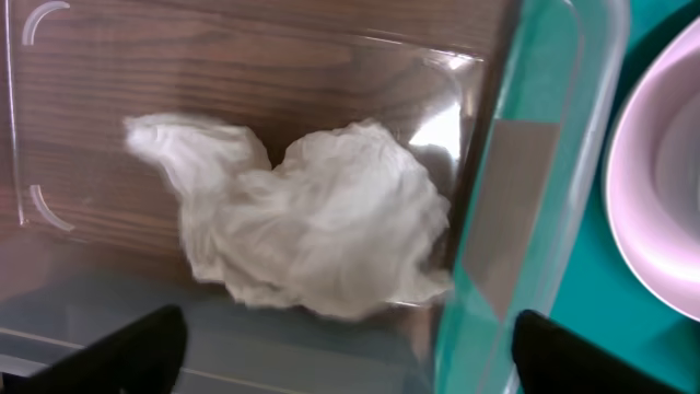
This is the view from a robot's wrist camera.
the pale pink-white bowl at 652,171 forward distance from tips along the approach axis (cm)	11.1
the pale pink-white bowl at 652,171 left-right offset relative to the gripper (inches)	right by 6.6
